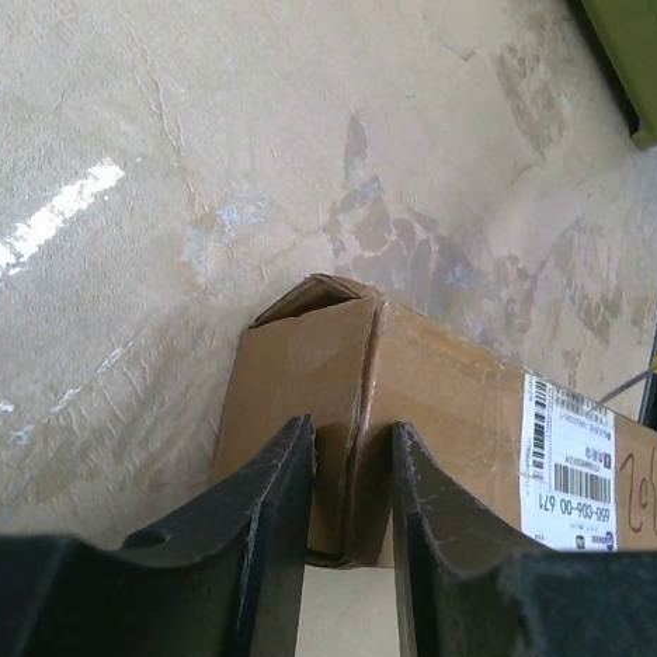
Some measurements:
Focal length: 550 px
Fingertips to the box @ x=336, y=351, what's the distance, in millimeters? 22 millimetres
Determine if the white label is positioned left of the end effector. no
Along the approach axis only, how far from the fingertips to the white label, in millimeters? 18 millimetres
